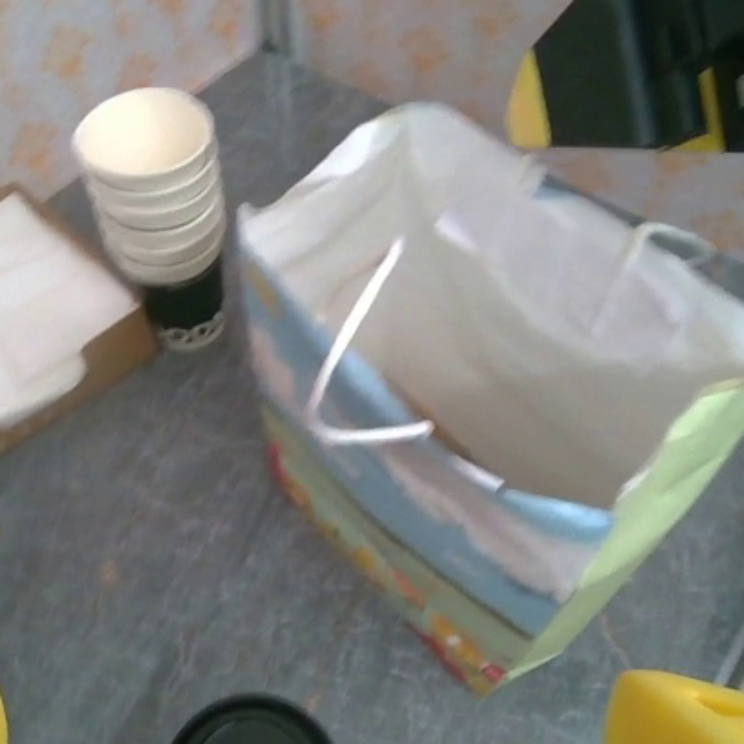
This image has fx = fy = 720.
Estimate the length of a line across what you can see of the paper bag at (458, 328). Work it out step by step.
Real span ≈ 22.1 cm
Edges: (310, 175), (660, 538)
Span in the image = √((660 − 310)² + (538 − 175)²) = 504 px
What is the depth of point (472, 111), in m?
0.777
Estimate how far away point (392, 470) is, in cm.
30.6
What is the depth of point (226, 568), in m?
0.505
